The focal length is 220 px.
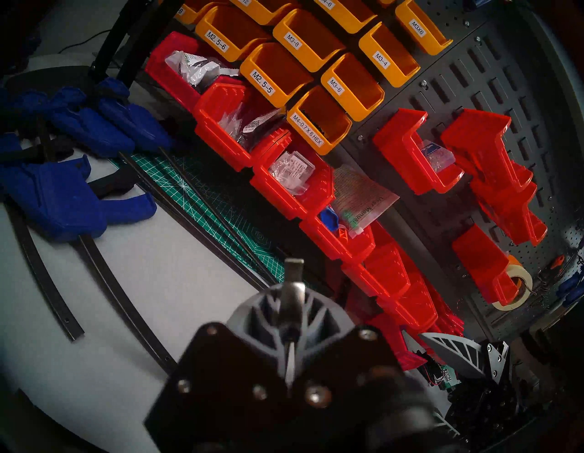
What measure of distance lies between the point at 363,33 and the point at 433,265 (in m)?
0.530

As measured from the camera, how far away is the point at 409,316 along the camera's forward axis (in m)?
0.380

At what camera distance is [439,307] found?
0.506 metres

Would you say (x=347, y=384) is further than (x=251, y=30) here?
No

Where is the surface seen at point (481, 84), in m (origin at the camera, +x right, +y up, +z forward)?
(0.359, 0.268, 0.331)

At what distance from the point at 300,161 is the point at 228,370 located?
33.9cm

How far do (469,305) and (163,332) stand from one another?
2.533 feet

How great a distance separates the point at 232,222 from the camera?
0.368 meters

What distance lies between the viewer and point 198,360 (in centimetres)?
6.4

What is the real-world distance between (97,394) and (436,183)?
420mm

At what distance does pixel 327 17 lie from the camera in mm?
309

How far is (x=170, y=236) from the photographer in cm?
26.2

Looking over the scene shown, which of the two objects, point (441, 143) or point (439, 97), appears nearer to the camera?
point (439, 97)

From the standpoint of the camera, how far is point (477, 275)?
0.387m

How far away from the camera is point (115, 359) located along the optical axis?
14.6cm

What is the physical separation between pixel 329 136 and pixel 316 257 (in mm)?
263

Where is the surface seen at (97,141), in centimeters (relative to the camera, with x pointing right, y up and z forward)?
(-22.4, 9.9, 21.6)

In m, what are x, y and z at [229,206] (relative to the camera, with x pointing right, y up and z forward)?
(-0.110, 0.037, 0.391)

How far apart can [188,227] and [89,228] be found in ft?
0.424

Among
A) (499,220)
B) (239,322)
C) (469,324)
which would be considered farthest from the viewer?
(469,324)

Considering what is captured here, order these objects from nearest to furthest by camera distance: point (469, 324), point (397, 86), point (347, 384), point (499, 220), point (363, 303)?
point (347, 384), point (397, 86), point (499, 220), point (363, 303), point (469, 324)

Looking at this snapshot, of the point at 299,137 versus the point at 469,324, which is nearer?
the point at 299,137

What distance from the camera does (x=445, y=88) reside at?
1.148 ft
